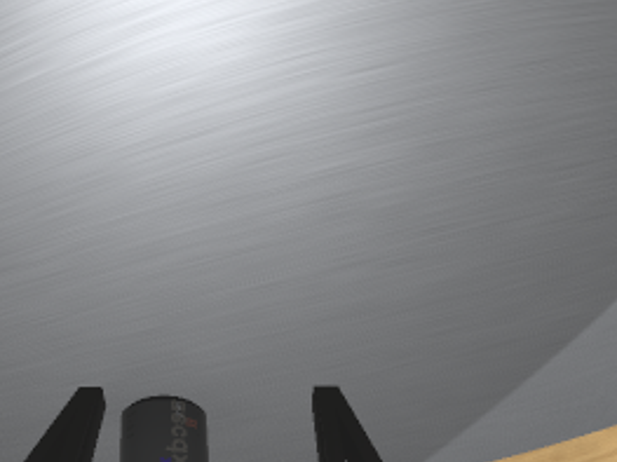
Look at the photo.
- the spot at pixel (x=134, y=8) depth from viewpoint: 16 cm
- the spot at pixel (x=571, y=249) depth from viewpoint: 28 cm
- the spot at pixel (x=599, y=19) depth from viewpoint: 18 cm
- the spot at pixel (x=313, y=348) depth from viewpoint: 30 cm
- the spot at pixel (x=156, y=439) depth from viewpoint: 29 cm
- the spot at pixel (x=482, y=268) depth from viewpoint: 28 cm
